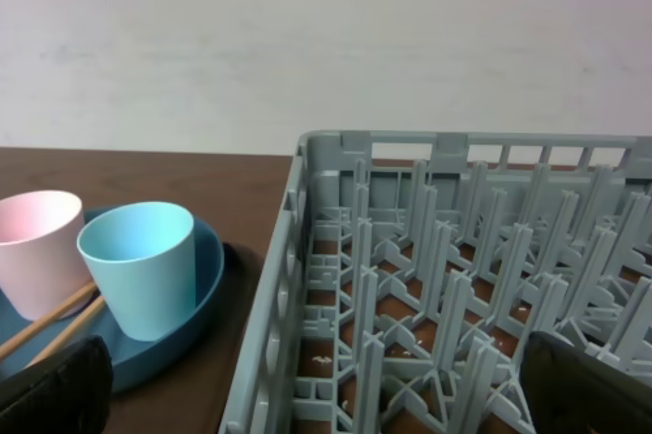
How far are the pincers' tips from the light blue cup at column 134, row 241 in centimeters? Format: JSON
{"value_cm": 25.6}
